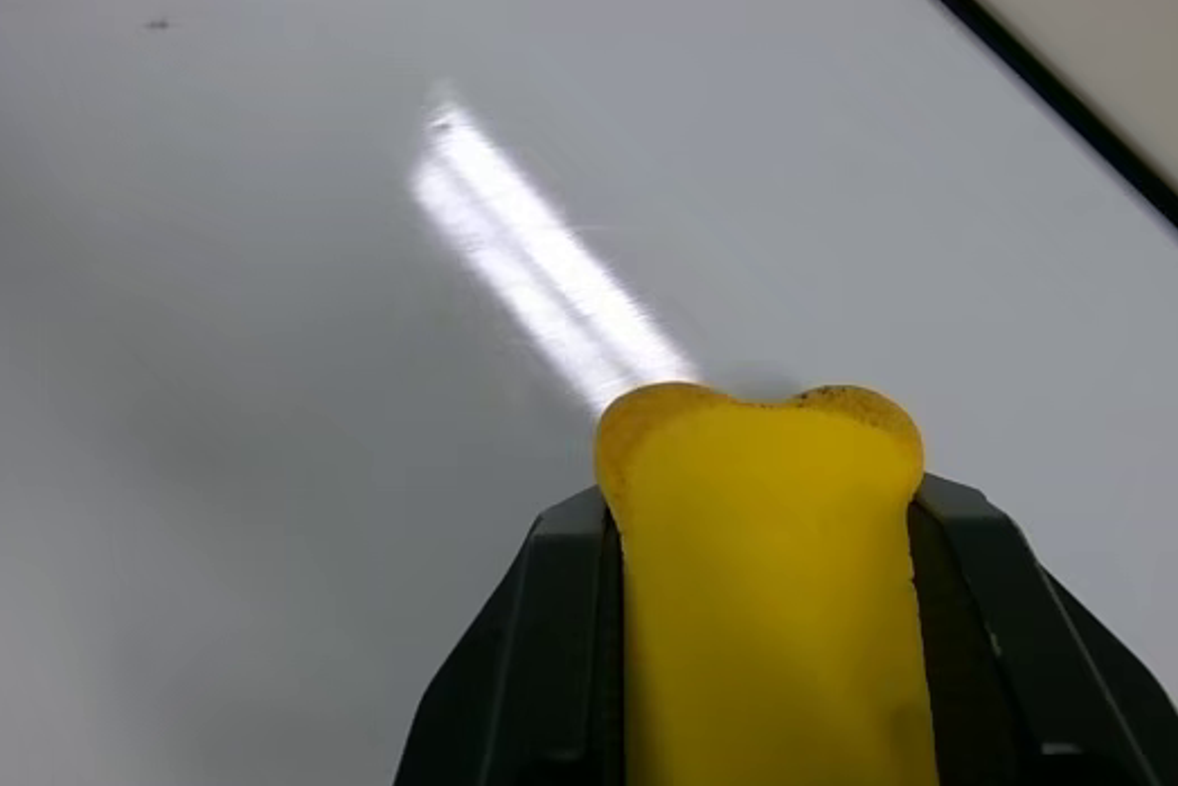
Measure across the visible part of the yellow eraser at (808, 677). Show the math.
Physical span: about 2.6 cm
Opposite edges: (627, 688), (924, 670)
Apparent span = sqrt((924 - 627)^2 + (688 - 670)^2) = 298 px
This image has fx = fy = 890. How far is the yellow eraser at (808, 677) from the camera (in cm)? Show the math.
Depth = focal length * physical span / apparent span = 890 * 2.6 / 298 = 7.8 cm
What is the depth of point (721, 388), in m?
0.116
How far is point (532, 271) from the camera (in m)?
0.117
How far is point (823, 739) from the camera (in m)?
0.069
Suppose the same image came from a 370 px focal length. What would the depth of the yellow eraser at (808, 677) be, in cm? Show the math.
Depth = focal length * physical span / apparent span = 370 * 2.6 / 298 = 3.2 cm
